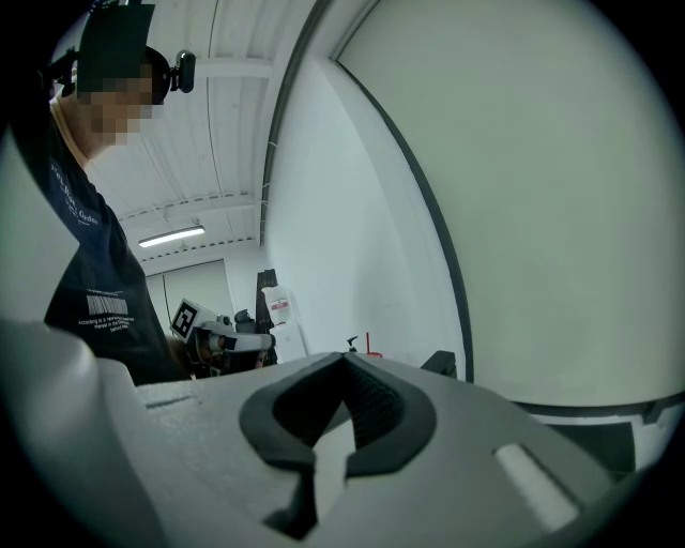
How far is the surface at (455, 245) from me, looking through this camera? It's roughly 46 cm from the lens.
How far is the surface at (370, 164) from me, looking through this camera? It's roughly 42 cm from the lens.
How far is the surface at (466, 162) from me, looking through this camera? It's roughly 35 cm from the lens.
